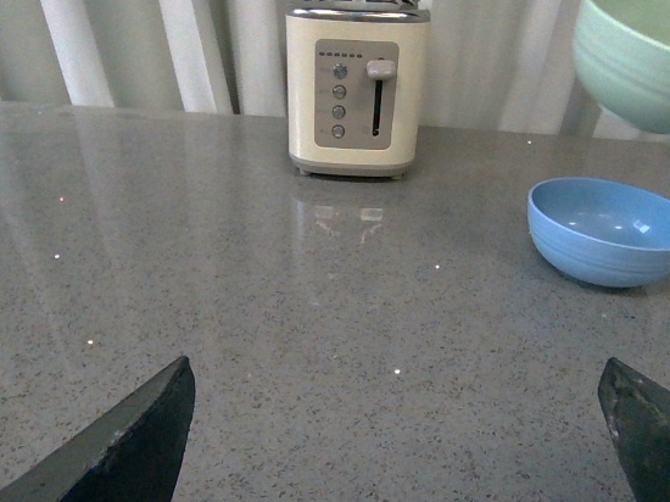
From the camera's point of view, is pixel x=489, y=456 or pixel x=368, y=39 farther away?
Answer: pixel x=368, y=39
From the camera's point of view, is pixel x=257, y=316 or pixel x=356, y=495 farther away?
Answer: pixel x=257, y=316
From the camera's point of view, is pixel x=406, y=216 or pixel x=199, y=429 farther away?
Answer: pixel x=406, y=216
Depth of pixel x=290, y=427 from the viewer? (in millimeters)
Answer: 268
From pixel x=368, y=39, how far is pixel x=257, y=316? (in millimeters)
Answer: 308
